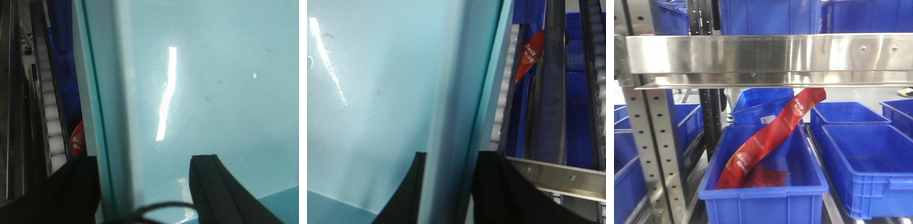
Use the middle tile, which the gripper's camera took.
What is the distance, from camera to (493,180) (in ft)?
0.29

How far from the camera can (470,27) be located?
7.6 cm

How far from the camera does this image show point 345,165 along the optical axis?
7.85 inches

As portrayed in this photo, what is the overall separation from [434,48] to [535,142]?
234 millimetres

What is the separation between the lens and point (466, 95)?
0.274 ft

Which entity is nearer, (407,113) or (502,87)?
(407,113)

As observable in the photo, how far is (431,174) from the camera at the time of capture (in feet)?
0.27

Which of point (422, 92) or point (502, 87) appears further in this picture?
point (502, 87)

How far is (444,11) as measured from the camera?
0.583ft

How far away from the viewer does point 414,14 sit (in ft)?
0.61

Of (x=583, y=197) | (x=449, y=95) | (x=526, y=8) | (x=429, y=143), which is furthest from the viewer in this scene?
(x=526, y=8)

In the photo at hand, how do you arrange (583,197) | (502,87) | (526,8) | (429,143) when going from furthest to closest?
(526,8), (502,87), (583,197), (429,143)

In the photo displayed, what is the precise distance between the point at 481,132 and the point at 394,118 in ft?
0.35

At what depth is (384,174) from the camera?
183 mm

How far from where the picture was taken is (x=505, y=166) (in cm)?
9.3

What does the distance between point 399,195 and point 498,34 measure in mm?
76

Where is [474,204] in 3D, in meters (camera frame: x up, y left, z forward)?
(-0.041, -0.007, 0.095)

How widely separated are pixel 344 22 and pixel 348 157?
0.12 m

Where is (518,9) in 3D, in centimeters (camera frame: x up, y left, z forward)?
(22.2, -14.2, 54.1)

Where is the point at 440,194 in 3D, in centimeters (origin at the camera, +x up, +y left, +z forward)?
(-3.2, 0.6, 8.2)

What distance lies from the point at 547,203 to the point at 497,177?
23mm

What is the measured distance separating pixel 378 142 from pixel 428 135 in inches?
1.80

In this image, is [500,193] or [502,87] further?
[502,87]
